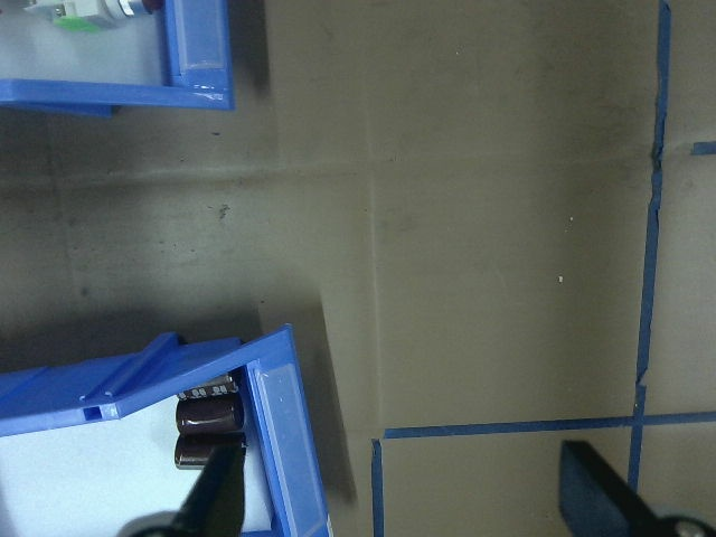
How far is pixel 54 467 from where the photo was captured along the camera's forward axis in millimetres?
445

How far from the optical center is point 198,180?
41.2cm

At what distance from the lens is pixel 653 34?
0.393 metres

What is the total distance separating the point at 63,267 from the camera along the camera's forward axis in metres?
0.426

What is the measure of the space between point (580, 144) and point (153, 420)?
0.417 metres

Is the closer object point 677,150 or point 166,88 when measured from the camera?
point 166,88

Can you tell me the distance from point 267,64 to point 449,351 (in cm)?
27.6

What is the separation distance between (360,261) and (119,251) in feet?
0.651

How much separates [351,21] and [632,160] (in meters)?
0.247

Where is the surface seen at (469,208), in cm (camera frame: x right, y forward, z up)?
(8.7, 42.0, 4.8)

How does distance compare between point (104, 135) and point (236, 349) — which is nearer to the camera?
point (236, 349)

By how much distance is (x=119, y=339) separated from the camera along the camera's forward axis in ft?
1.445

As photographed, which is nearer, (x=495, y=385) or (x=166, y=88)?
(x=166, y=88)

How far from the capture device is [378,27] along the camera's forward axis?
389 millimetres

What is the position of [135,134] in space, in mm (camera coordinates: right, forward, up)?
(-177, 404, 104)

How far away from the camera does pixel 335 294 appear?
1.426 ft

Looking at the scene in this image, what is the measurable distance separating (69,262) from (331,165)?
9.06 inches

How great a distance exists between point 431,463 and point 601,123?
12.77 inches

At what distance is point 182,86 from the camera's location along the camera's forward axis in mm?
341

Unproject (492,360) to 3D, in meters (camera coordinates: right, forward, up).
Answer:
(0.113, 0.450, -0.081)

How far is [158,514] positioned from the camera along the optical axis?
17.84 inches
